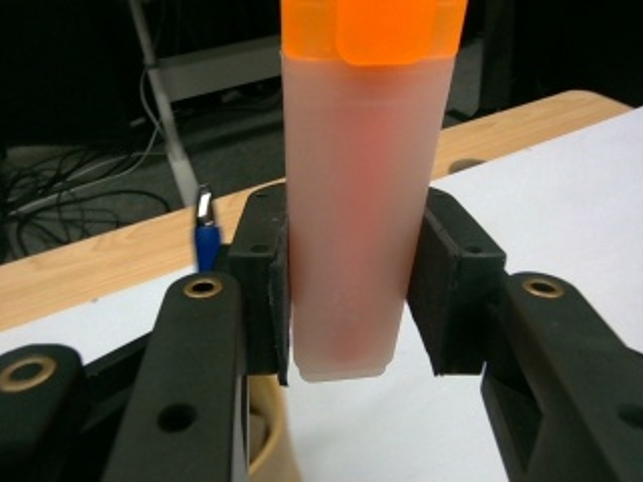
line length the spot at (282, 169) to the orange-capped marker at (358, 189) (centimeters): 157.8
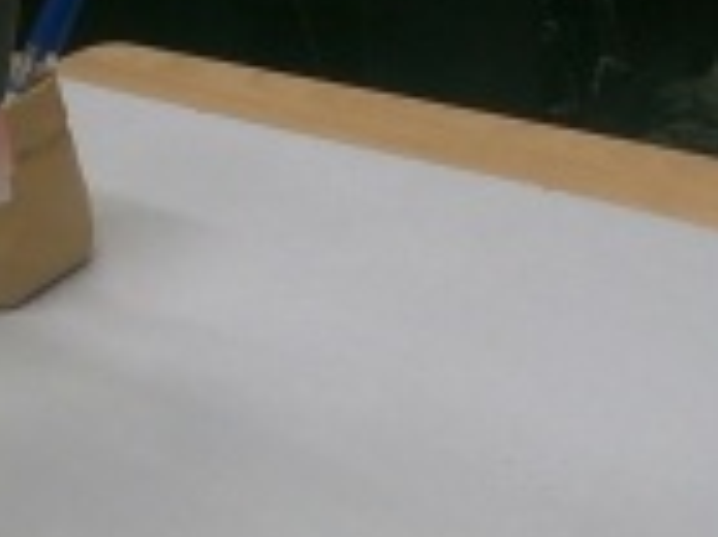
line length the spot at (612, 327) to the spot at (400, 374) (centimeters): 7.3
